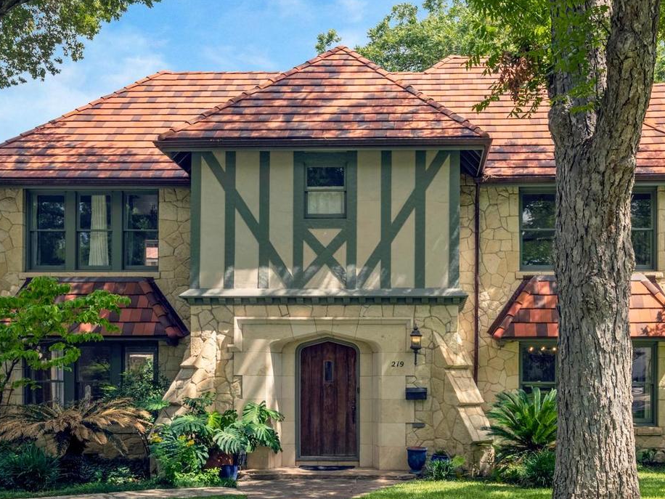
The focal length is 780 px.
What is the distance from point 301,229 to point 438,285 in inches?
103

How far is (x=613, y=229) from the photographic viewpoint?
722 centimetres

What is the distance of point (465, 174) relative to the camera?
1489 centimetres

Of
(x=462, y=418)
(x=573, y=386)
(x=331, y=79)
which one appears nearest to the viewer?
(x=573, y=386)

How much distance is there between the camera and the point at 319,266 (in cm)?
1376

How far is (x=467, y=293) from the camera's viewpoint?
13289 millimetres

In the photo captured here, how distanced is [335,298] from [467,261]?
9.59 ft

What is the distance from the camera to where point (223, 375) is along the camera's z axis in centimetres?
1366

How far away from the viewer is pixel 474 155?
1385cm

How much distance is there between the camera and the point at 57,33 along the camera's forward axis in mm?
16145

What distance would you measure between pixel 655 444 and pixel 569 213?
8423 mm

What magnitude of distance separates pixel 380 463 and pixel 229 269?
4.28 meters

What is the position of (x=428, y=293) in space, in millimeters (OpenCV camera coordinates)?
(1674, 756, 13307)

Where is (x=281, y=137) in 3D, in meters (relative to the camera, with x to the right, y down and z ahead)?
(-0.86, -1.92, 13.61)

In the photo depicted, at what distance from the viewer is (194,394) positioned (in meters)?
13.2

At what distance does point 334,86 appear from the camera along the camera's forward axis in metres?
15.1

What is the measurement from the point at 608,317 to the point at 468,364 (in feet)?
20.0

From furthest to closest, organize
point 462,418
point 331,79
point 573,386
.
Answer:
point 331,79, point 462,418, point 573,386

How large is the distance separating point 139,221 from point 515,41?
28.8 ft

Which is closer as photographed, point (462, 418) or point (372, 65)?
point (462, 418)

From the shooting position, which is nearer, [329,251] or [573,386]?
[573,386]

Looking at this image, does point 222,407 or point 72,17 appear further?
point 72,17

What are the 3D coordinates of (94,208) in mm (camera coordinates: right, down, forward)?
(-4667, -788, 15858)
